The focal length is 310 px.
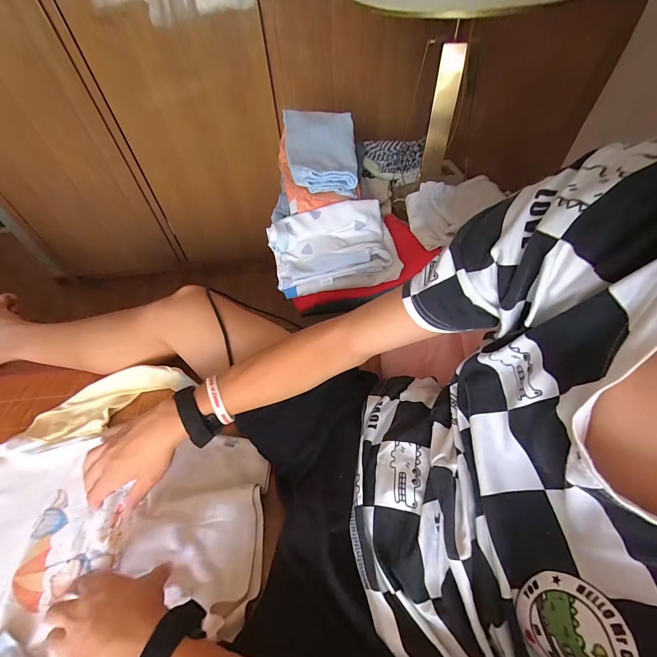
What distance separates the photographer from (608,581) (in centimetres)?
19.8

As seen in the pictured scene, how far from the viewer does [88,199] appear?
1305 mm

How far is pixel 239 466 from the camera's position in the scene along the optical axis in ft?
1.61

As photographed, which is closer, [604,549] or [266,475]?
[604,549]

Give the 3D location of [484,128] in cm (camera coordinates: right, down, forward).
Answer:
(40.9, -52.3, 81.1)

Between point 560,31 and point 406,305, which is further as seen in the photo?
point 560,31

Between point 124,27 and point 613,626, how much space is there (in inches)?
59.30

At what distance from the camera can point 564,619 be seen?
0.688 feet

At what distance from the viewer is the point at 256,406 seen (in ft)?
1.32

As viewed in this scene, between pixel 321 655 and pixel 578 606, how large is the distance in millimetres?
381

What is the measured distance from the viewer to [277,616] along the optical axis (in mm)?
440

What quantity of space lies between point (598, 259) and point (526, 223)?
0.171ft

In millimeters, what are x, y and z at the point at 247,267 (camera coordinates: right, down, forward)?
(-470, -355, 1793)

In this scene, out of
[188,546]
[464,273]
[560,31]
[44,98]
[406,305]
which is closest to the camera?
[464,273]

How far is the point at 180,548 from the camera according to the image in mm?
421

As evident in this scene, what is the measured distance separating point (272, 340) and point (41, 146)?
52.45 inches

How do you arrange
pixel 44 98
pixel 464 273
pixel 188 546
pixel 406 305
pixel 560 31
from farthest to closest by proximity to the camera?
pixel 44 98
pixel 560 31
pixel 188 546
pixel 406 305
pixel 464 273

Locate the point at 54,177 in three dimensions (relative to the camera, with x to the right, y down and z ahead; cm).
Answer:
(-108.2, -59.6, 121.9)

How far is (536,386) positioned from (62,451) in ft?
2.19

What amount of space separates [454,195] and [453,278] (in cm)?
47.5

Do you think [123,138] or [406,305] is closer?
[406,305]

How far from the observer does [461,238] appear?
27.9 cm

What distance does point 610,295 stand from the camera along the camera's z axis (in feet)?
0.61
